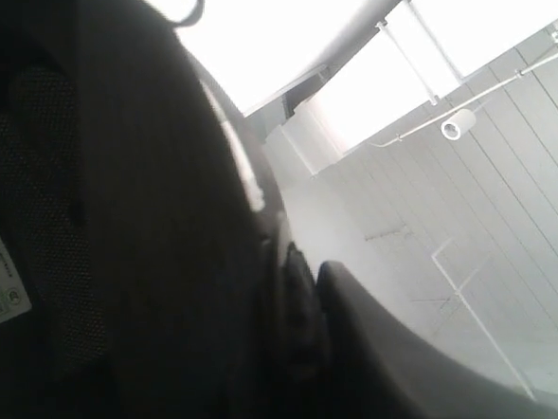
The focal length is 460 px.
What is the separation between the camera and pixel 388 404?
0.200 feet

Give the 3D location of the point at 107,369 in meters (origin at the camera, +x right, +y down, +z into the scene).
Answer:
(-0.024, 0.022, 0.066)

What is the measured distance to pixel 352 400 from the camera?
0.258ft

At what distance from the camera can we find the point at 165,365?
6.8 cm

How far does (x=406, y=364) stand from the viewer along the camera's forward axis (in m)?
0.07

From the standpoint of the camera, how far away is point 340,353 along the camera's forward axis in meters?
0.09

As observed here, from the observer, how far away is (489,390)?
0.217 feet

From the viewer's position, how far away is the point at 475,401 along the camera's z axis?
0.201 ft

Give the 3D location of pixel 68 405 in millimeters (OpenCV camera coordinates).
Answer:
(-24, 22, 54)

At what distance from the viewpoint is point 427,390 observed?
0.211 feet

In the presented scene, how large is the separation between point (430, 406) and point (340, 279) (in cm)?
4.9

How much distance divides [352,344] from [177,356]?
3.0cm

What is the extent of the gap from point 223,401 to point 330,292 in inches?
1.38

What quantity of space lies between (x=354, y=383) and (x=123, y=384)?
0.120 feet

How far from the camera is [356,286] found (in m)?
0.10

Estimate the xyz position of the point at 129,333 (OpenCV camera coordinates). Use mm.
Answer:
(-23, 19, 71)
